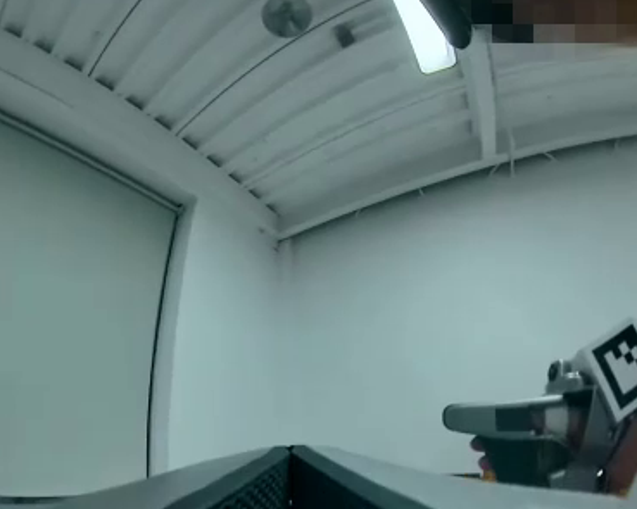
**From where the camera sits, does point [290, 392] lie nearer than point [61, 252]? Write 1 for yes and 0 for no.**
0

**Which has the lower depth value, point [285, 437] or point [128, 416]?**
Point [128, 416]

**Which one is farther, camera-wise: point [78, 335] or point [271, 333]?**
Point [271, 333]

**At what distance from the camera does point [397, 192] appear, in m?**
2.17 m

